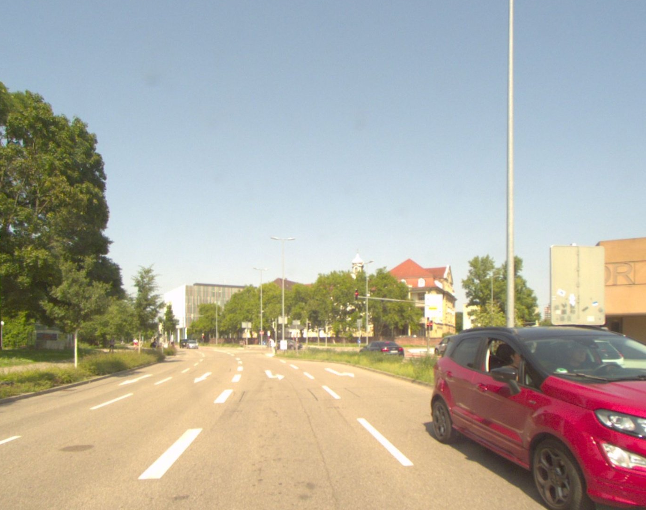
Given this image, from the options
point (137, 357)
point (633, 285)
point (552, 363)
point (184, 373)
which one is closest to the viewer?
point (552, 363)

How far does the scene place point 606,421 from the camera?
326 cm

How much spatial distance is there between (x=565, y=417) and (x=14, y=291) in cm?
2885

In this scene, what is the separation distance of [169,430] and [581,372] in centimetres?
680

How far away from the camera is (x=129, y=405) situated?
10623 mm

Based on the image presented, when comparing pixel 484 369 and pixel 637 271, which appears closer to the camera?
pixel 484 369

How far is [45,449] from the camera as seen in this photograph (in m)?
6.20

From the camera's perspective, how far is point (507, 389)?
426 cm

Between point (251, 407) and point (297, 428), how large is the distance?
9.65ft

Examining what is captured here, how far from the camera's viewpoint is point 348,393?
11984mm

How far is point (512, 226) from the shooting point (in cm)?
1156

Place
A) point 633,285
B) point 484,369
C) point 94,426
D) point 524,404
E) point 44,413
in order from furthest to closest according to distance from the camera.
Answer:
1. point 633,285
2. point 44,413
3. point 94,426
4. point 484,369
5. point 524,404

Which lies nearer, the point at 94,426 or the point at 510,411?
the point at 510,411

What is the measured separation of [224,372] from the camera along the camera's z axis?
68.4ft

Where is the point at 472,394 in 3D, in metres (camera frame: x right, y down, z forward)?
(1.73, 1.64, 4.88)

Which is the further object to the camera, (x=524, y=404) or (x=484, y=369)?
(x=484, y=369)

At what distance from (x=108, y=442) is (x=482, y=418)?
5.97 metres

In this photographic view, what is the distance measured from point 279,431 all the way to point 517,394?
14.3 feet

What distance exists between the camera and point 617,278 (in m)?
28.2

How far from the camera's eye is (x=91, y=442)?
6.57m

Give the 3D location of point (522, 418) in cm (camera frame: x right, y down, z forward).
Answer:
(187, 154, 391)

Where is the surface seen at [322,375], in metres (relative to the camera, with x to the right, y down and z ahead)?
(-0.09, 5.30, 18.10)

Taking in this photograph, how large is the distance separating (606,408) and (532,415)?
0.55 m
